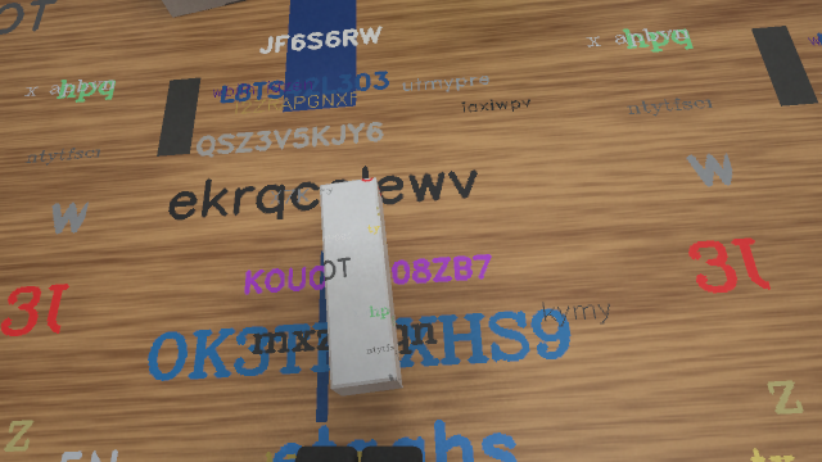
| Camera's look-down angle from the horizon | 66° |
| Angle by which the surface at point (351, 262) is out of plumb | 90° |
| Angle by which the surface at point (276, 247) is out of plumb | 90° |
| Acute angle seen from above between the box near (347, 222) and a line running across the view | 83° |
